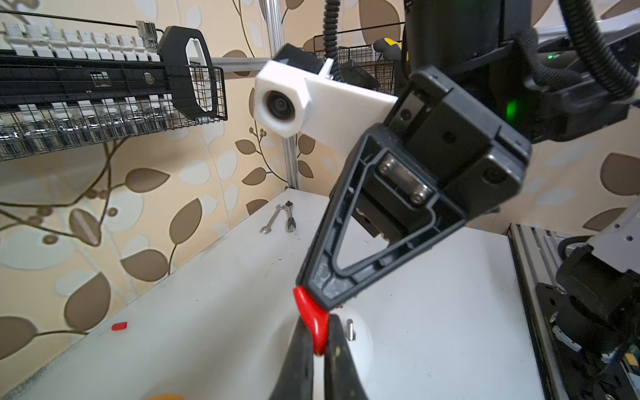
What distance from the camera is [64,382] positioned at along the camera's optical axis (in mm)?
352

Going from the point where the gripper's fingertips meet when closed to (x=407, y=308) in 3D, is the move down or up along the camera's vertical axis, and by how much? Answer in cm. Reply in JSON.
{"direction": "down", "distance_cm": 14.2}

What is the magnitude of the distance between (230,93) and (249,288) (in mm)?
491

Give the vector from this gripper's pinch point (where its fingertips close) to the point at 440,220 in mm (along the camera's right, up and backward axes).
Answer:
(62, 40, -20)

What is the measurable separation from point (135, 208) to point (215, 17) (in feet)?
1.54

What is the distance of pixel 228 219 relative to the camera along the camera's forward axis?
2.259 ft

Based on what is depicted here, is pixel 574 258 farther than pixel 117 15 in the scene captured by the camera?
No

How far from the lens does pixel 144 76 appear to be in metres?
0.32

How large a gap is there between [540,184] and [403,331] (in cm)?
49.6

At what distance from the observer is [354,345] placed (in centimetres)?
27.2

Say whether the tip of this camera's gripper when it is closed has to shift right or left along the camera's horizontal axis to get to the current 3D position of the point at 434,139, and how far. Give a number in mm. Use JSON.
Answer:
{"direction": "right", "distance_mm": 59}

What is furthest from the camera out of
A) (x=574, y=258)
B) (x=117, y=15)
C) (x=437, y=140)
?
(x=117, y=15)

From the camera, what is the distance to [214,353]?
1.234ft

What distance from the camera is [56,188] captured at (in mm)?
371

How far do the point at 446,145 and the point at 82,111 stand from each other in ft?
1.28

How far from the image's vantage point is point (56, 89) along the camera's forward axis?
0.25 meters

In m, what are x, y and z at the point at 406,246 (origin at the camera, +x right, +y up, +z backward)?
(0.041, -0.021, -0.106)

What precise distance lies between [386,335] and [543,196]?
525 millimetres

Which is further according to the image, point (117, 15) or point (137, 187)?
point (137, 187)

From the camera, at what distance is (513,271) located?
0.47 meters

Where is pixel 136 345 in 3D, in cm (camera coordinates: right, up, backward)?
(-32.4, -24.4, -39.5)

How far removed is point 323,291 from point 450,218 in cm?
7.5

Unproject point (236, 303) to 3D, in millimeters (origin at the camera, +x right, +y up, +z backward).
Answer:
(-168, -199, -455)

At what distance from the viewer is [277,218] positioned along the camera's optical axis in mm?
705

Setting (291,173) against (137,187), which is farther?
(291,173)

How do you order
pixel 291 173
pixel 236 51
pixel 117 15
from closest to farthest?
pixel 117 15, pixel 236 51, pixel 291 173

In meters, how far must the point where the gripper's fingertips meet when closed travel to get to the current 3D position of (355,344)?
0.22
